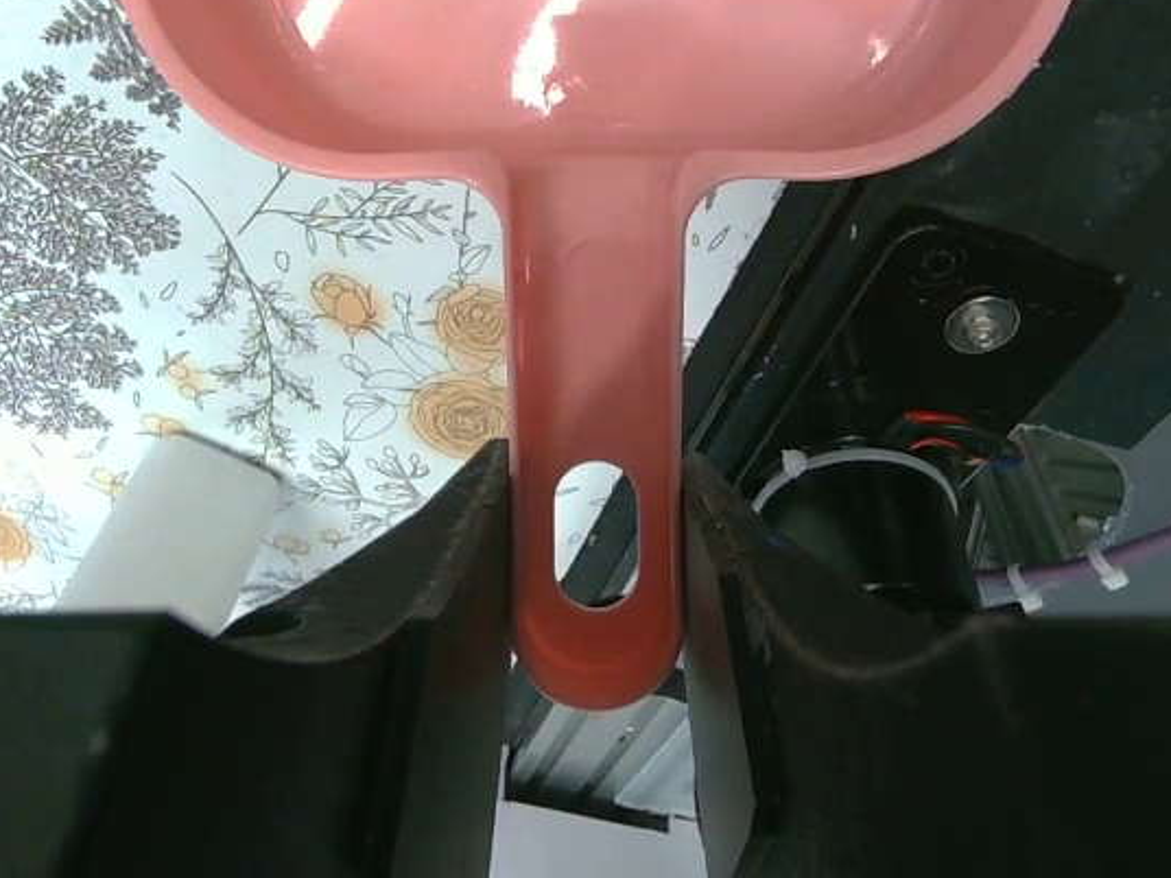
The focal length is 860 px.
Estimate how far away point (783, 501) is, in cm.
26.1
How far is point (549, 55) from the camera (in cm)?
14.9
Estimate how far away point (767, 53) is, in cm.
15.0
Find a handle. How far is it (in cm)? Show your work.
Position in the image: (595, 228)
Endpoints: (595, 160), (595, 708)
Span in pixels = 708 - 160 = 548 px
Physical span ≈ 8.0 cm
Distance from the camera = focal length * physical span / span in pixels = 860 * 8.0 / 548 = 12.6 cm
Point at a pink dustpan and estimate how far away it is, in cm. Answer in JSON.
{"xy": [595, 25], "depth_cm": 14.8}
